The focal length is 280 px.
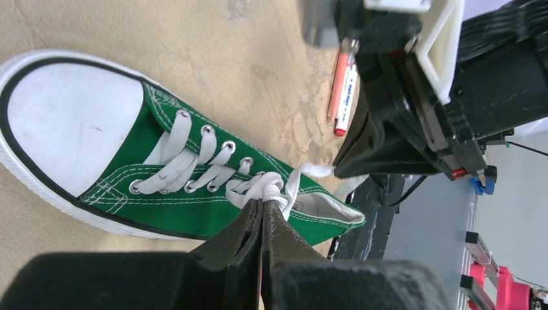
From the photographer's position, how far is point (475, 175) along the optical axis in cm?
16.8

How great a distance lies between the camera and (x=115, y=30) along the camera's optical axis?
0.18 metres

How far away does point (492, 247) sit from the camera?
2.00 meters

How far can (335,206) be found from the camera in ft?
0.78

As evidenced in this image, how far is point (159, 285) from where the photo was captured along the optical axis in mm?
31

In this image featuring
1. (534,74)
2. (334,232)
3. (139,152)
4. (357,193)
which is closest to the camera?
(534,74)

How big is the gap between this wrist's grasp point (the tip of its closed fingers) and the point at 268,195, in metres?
0.009

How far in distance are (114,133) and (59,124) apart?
0.02 meters

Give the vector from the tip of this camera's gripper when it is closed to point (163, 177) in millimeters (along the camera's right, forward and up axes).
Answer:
(-58, 10, 13)

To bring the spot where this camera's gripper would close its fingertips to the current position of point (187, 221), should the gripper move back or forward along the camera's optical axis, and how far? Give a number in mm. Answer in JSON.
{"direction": "forward", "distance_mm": 36}

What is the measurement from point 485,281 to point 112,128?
94.5 cm

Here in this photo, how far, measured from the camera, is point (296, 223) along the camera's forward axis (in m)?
0.23

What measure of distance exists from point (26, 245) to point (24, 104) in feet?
0.27

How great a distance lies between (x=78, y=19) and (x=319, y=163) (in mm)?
251

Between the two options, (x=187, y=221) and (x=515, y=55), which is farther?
(x=187, y=221)

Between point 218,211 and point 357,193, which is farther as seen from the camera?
point 357,193

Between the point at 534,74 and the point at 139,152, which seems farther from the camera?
the point at 139,152

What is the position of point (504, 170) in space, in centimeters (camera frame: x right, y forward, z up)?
(191.3, 232.3, -11.0)

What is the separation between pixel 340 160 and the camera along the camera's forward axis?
0.22 meters

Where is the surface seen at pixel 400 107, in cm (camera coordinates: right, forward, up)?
(5.3, 12.1, 2.2)

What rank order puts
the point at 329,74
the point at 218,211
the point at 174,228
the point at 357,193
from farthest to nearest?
the point at 357,193 > the point at 329,74 > the point at 218,211 > the point at 174,228

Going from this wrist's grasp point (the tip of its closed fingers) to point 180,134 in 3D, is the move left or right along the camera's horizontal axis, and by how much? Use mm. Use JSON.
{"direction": "left", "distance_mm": 49}

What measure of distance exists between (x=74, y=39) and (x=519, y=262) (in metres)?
2.58

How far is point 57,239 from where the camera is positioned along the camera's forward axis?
0.16 metres

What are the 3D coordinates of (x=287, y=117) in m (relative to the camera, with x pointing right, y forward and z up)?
(0.010, 0.294, 0.042)

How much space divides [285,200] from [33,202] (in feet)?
0.46

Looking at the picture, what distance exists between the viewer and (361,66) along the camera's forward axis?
0.459ft
